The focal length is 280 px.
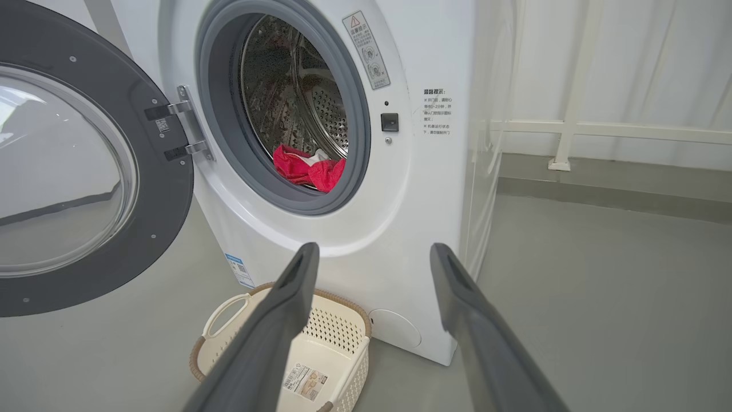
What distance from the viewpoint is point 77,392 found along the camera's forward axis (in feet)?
1.82

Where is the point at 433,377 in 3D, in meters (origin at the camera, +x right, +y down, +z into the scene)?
(0.125, 0.310, 0.495)

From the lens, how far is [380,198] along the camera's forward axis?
394 millimetres

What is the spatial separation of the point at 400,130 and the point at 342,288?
12.55 inches

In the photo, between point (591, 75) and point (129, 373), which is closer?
point (129, 373)

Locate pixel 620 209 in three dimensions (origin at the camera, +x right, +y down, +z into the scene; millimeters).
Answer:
(777, 15, 816)

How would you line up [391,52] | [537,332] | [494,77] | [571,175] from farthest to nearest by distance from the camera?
[571,175] > [537,332] > [494,77] > [391,52]

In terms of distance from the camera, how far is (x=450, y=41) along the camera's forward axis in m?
0.25

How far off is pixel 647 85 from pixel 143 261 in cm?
132.2

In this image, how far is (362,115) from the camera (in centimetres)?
34.4

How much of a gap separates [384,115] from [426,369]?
45.6 cm

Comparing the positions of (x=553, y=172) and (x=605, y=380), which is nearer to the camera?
(x=605, y=380)

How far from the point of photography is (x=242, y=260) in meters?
0.67

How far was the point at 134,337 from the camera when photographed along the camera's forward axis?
2.182ft

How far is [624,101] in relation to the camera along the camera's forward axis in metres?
0.80

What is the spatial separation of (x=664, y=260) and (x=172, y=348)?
3.858ft

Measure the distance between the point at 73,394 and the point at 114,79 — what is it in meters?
0.65

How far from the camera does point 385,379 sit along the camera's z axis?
503mm

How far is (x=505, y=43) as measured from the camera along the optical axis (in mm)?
396

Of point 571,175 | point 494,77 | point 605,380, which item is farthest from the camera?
point 571,175

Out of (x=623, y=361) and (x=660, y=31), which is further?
(x=660, y=31)

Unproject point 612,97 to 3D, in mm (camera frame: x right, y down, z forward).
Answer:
(750, -322, 810)

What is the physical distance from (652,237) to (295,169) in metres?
0.93
